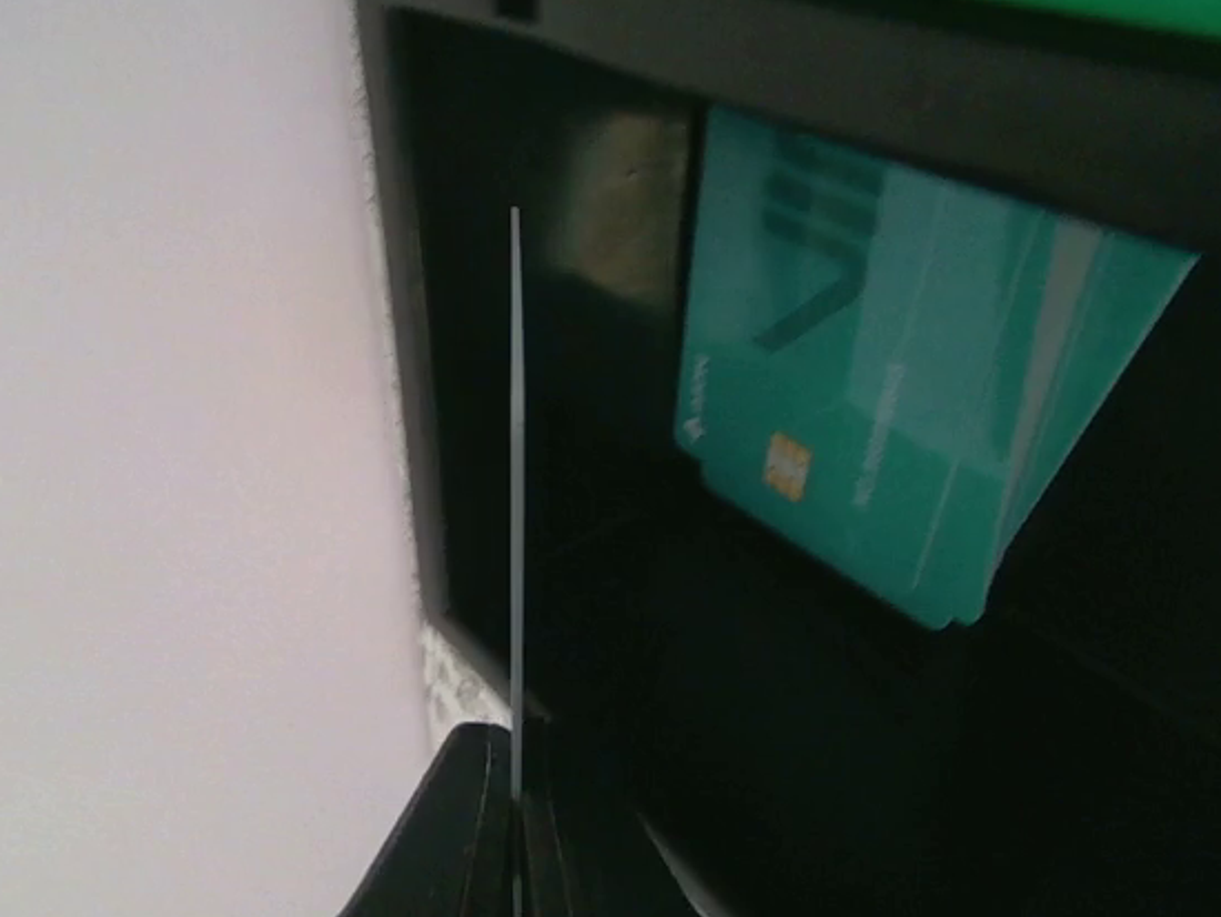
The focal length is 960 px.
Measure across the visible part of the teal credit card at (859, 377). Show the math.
Real size ≈ 6.3 cm
Edges: (686, 323), (1074, 444)
Apparent size = √((1074 − 686)² + (444 − 323)²) = 406 px
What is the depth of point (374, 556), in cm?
40.6
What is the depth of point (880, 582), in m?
0.16
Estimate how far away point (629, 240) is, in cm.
15.2
